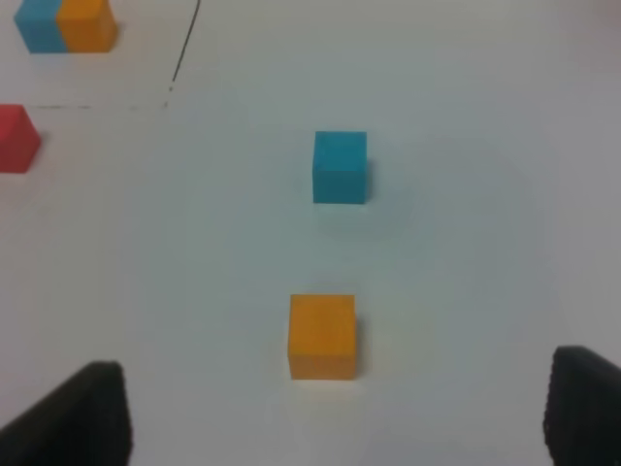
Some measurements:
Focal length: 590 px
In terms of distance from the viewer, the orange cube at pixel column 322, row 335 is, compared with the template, closer.
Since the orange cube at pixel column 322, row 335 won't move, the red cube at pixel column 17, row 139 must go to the right in the image to meet it.
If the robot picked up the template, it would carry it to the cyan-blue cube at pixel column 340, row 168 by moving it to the right in the frame.
